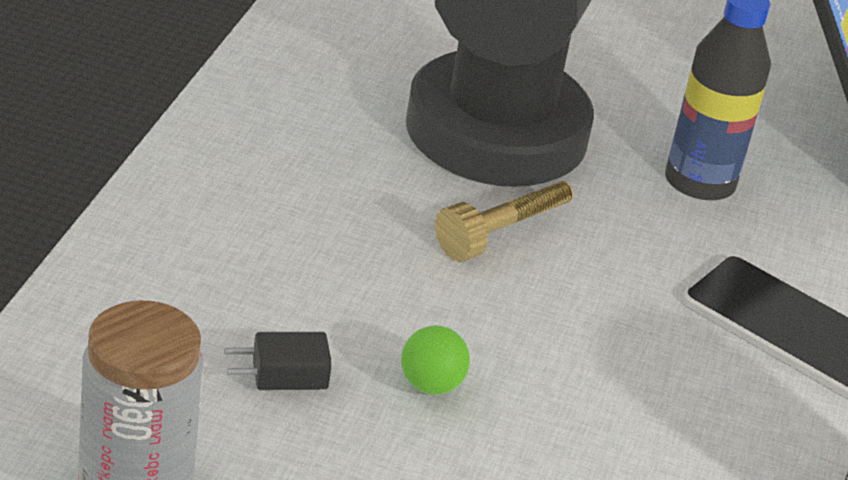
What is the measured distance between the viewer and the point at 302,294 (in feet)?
4.303

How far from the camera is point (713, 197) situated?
145.6 centimetres

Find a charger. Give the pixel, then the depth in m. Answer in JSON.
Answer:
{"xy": [287, 360], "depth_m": 1.222}

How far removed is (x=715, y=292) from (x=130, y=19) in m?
1.660

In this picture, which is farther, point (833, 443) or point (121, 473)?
point (833, 443)

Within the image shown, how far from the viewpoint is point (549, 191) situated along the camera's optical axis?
54.89 inches

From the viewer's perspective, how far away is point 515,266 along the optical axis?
1.366 meters

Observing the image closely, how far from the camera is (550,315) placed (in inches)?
52.32

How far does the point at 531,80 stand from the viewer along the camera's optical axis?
4.637 feet

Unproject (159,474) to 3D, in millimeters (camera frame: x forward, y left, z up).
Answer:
(1112, 146, -129)

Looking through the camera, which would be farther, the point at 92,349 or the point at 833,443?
the point at 833,443

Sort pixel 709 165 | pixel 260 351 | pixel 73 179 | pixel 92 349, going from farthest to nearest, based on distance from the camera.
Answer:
pixel 73 179 > pixel 709 165 > pixel 260 351 > pixel 92 349

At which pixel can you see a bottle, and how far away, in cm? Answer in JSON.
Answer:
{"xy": [721, 103], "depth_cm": 140.7}

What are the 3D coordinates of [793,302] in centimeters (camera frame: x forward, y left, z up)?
(136.2, -25.0, -4.2)

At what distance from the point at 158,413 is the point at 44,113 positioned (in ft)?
5.354

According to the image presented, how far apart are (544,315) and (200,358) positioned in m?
0.301

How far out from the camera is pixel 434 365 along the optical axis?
122.4 centimetres

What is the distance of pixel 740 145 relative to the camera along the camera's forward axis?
143.4 cm

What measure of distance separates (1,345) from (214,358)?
5.13 inches
